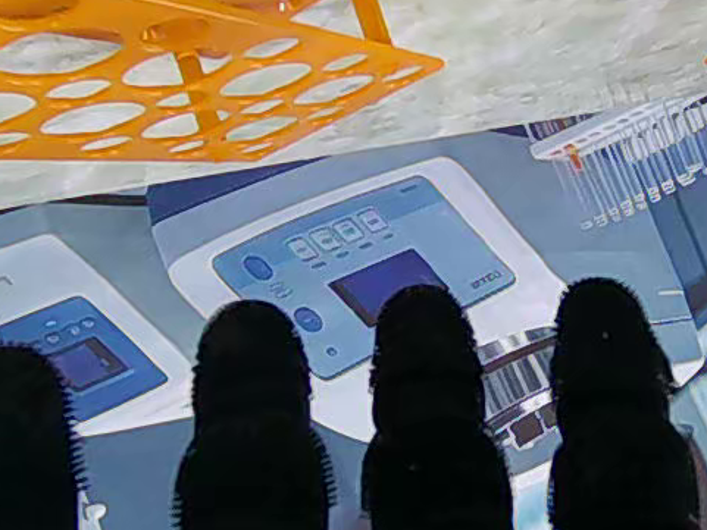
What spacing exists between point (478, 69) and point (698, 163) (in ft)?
2.756

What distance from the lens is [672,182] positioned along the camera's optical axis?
119.1 cm

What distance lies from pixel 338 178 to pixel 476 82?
28.6 centimetres

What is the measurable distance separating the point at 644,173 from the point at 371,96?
955mm

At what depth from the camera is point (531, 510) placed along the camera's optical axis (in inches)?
32.32

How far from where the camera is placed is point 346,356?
767 mm

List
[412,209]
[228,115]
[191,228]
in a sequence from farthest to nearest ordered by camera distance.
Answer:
1. [412,209]
2. [191,228]
3. [228,115]

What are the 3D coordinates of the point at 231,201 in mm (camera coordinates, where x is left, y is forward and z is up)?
(107, 751, 57)

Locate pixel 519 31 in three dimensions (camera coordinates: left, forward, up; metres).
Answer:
(-0.100, 0.474, 0.139)

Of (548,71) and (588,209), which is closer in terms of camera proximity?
(548,71)

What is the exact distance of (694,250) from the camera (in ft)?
3.946

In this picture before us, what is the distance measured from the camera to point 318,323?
0.762 metres

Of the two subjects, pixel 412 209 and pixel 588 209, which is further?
pixel 588 209

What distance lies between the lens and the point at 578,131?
1.097 m

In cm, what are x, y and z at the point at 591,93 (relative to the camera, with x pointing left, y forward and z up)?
(-22.6, 74.1, 16.2)

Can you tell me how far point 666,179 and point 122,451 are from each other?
0.900m

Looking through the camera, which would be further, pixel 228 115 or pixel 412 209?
pixel 412 209

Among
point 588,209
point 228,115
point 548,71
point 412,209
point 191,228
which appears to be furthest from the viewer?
point 588,209

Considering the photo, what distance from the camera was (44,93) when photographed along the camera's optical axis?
0.218 m

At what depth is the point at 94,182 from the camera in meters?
0.519

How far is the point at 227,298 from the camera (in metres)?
0.719

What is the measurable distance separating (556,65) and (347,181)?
29.8 cm

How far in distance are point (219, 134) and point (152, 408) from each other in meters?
0.398
